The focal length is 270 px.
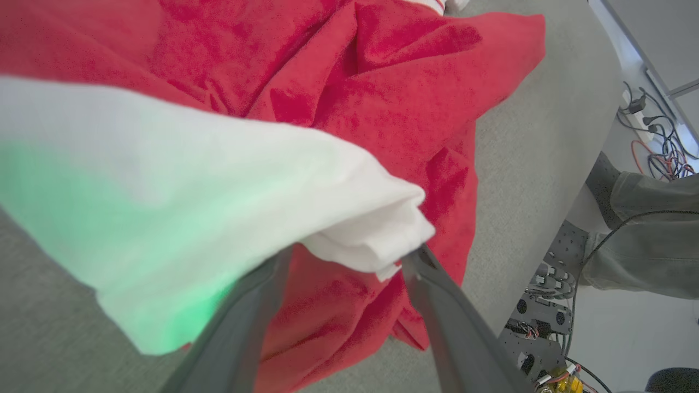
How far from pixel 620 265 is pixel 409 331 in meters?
0.724

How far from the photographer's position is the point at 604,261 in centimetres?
58.9

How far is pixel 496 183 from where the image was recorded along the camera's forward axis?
8.74 inches

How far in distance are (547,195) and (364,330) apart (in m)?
0.220

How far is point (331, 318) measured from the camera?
0.131m

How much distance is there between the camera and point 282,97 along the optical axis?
0.126m

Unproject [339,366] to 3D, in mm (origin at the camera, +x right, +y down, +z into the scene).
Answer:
(-4, 79, 132)

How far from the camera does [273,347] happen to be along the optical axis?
128 mm

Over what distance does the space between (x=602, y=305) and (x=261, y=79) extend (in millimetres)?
966

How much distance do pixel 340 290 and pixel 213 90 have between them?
4.58 inches

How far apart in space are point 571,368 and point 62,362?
0.658m

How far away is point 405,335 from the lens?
151 millimetres

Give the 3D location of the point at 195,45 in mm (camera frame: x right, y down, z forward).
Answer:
(-78, -84, 133)

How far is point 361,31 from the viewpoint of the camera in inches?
6.09

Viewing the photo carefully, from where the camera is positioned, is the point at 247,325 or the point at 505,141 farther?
the point at 505,141

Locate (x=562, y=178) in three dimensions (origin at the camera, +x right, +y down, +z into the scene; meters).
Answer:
(0.211, -0.030, 0.258)

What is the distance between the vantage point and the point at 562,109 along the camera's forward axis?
28.3 cm

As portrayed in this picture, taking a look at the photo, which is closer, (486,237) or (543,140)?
(486,237)

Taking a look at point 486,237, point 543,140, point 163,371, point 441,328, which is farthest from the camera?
point 543,140

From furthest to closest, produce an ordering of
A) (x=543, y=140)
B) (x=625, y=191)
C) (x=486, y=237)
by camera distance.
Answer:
(x=625, y=191), (x=543, y=140), (x=486, y=237)

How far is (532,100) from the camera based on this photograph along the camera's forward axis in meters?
0.269

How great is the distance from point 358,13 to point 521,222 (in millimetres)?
203
